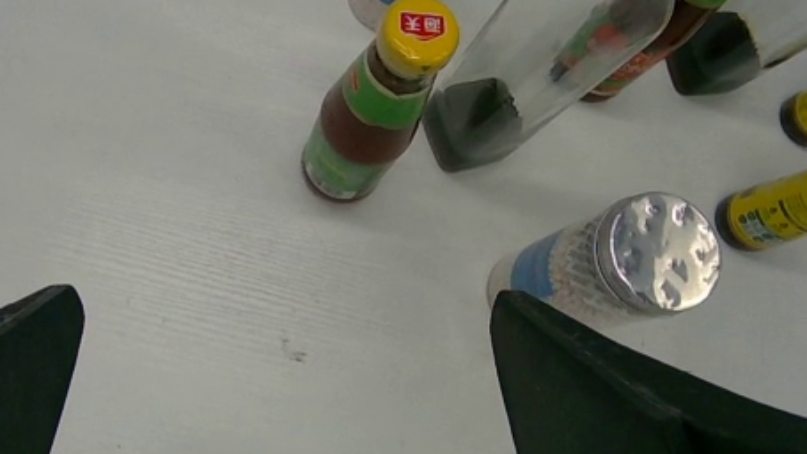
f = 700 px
**How wide should I open the fingers to get around the silver-lidded shaker at column 644, row 259 in inches?**
Around 2.1 inches across.

